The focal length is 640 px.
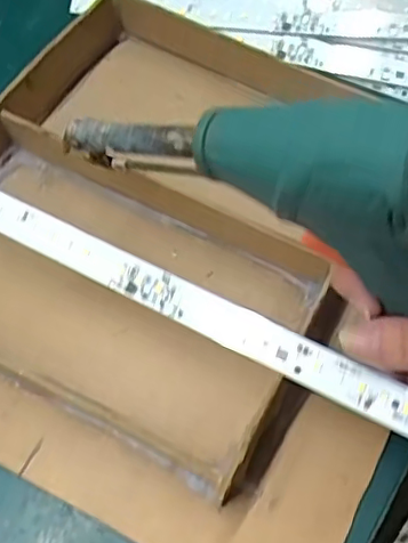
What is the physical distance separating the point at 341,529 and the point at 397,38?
29.0cm

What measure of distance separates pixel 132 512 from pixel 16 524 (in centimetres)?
5.0

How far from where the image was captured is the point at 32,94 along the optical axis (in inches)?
14.66

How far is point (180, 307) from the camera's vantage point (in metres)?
0.293

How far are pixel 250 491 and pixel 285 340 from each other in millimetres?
70

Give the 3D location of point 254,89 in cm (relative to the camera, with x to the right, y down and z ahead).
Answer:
(3.1, -11.1, 38.8)

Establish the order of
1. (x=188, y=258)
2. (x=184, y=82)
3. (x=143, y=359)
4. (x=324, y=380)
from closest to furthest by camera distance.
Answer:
(x=324, y=380)
(x=143, y=359)
(x=188, y=258)
(x=184, y=82)

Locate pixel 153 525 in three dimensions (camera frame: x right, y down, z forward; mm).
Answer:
(-21, 109, 283)

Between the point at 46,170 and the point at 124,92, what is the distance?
0.247 feet

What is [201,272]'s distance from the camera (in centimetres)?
34.1

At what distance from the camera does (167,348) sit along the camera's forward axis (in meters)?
0.309

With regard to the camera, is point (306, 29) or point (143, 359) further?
point (306, 29)

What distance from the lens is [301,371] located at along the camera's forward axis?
272mm

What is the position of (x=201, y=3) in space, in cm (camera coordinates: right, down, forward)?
(-0.1, -17.7, 42.3)

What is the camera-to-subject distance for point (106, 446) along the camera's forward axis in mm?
298

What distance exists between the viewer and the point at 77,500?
0.291m

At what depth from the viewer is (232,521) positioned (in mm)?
281

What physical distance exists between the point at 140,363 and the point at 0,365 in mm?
67

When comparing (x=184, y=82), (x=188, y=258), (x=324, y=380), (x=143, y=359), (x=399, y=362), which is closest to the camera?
(x=399, y=362)

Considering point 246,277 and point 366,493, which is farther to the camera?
point 246,277

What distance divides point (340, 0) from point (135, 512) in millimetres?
327

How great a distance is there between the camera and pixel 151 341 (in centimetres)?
31.2

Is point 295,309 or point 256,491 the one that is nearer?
point 256,491
